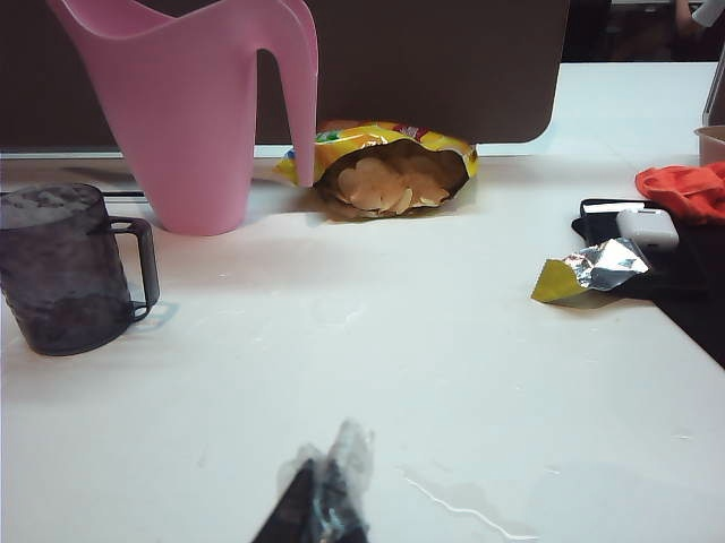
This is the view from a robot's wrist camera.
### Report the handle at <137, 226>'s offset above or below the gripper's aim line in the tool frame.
Shift 7.8 cm down.

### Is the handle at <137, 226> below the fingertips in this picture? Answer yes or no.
No.

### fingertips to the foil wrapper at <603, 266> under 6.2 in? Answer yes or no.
no

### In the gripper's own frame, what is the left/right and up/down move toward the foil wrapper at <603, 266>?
Shift 18.2 cm right and 12.3 cm down.

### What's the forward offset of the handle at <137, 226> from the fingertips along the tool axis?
25.2 cm forward.

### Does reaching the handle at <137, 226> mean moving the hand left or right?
I'd say left.

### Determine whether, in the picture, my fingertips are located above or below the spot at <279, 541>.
In the picture, the fingertips are above the spot at <279, 541>.

